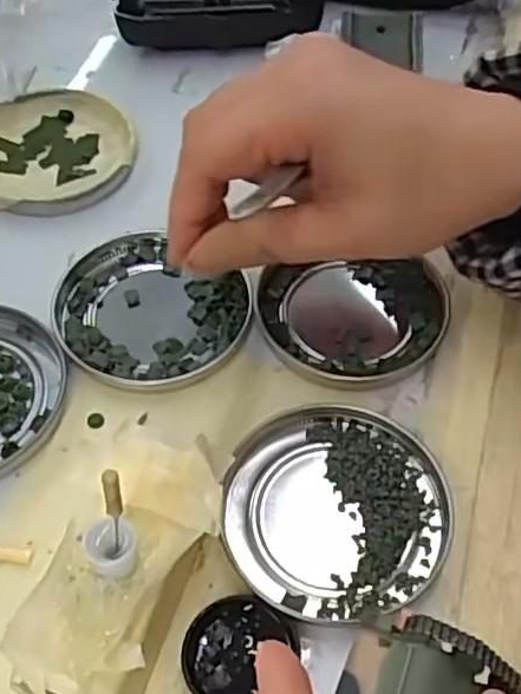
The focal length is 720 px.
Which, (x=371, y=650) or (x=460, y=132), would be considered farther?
(x=460, y=132)

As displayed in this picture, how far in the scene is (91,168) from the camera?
35.7 cm

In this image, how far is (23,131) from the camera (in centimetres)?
37.1

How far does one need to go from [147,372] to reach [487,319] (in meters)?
0.140

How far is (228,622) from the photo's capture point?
0.743 ft

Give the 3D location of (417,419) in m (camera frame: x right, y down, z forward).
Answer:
(0.061, 0.028, 0.276)

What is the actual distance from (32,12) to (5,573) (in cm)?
31.8

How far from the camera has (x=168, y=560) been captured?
21.0 cm

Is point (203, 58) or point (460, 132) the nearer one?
point (460, 132)

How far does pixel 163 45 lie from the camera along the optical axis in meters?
0.402

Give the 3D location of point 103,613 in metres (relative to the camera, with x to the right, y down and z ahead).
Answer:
(-0.044, 0.075, 0.200)

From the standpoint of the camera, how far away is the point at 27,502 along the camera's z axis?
256 millimetres

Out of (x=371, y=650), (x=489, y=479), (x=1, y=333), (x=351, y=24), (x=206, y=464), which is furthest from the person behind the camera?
(x=351, y=24)

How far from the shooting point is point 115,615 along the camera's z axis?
199mm

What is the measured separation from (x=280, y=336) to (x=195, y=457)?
0.271ft

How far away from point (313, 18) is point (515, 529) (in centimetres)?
29.6

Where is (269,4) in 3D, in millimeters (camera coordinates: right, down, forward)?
(6, -200, 432)

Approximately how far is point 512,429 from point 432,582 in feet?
0.232

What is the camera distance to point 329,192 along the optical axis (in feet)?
0.781

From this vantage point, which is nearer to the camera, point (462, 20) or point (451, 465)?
point (451, 465)

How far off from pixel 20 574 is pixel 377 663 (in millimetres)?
132

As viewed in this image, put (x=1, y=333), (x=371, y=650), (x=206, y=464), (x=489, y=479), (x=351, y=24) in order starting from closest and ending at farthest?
(x=371, y=650) < (x=206, y=464) < (x=489, y=479) < (x=1, y=333) < (x=351, y=24)

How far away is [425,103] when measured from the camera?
0.226 m
